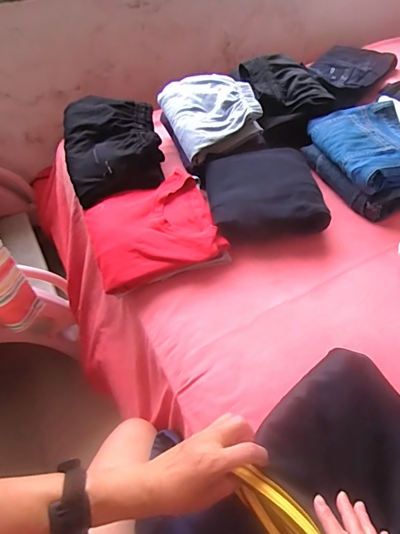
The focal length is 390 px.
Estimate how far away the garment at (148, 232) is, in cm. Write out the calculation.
Opposite edges: (93, 252), (210, 210)
True size: about 23.0 cm
Apparent size = sqrt((210 - 93)^2 + (252 - 210)^2) = 124 px
Depth = focal length * true size / apparent size = 390 * 23.0 / 124 = 72.3 cm
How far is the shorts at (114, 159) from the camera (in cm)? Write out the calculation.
Opposite edges: (90, 95), (90, 208)
True size: about 23.7 cm
Apparent size = 208 - 95 = 113 px
Depth = focal length * true size / apparent size = 390 * 23.7 / 113 = 81.8 cm
